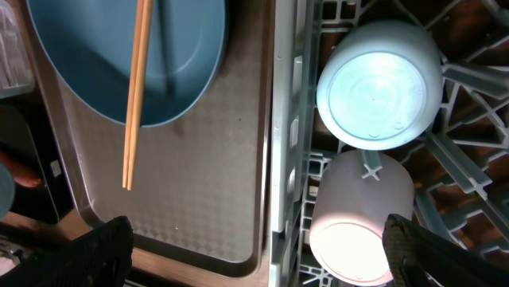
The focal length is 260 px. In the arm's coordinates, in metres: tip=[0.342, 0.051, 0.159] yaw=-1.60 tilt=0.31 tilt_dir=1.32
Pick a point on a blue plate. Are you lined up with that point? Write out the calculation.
Blue plate: at (83, 27)
Where the gripper would land: (287, 158)
Offset right in the image ≈ -0.238 m
Offset up in the image ≈ 0.083 m
Image right, in the arm's axes = (cos(yaw), sin(yaw)) = (cos(-1.60), sin(-1.60)) = (-0.029, -1.000)
Image up, in the arm's axes = (-sin(yaw), cos(yaw)) = (1.000, -0.029)
Move = offset right · image right + offset up · image up = -0.238 · (-0.029, -1.000) + 0.083 · (1.000, -0.029) = (0.090, 0.236) m
New position = tip + move = (0.342, 0.051) + (0.090, 0.236) = (0.432, 0.287) m
Distance to move = √(0.090² + 0.236²) = 0.253 m
Lined up (within 0.02 m)? 0.253 ≥ 0.02, so no
